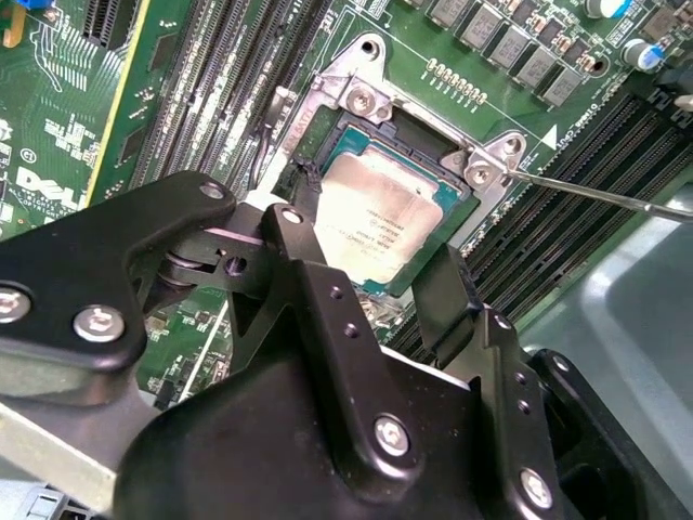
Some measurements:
Which is closer to where the photo was taken from, pixel x=331, y=284 or the metal-framed socket? It may not be in the frame, in which case answer "missing".
Answer: pixel x=331, y=284
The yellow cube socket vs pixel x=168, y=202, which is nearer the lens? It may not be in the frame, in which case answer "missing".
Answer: missing
Estimate how far from the lens the cpu is. It may not be in the frame, in which case answer "missing".
Answer: about 149 mm
